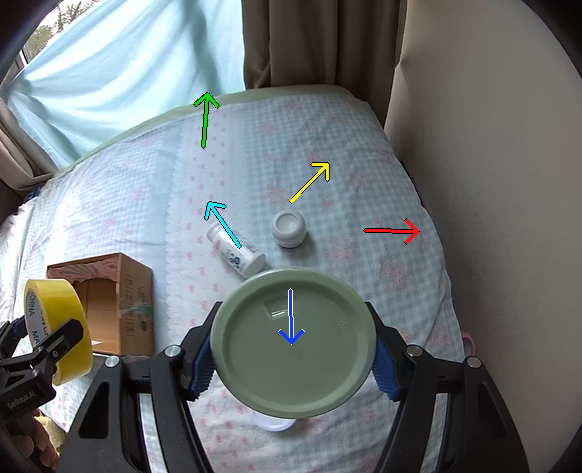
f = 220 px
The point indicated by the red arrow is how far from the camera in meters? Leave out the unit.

0.374

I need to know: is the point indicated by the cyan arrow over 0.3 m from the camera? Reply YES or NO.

YES.

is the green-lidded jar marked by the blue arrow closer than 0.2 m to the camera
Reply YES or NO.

YES.

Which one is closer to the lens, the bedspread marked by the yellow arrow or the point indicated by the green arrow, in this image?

bedspread marked by the yellow arrow

